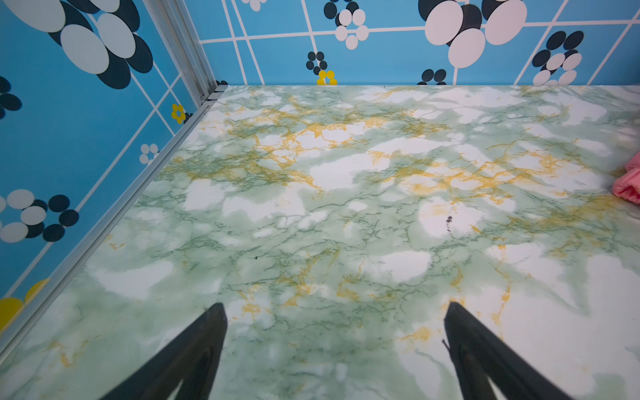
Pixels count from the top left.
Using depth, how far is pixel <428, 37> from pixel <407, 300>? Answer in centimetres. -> 38.6 cm
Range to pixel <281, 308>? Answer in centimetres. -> 16.9 cm
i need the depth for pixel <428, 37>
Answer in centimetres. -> 37.1 cm
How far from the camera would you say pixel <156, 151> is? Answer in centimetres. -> 36.4 cm
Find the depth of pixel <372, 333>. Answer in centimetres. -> 15.5 cm
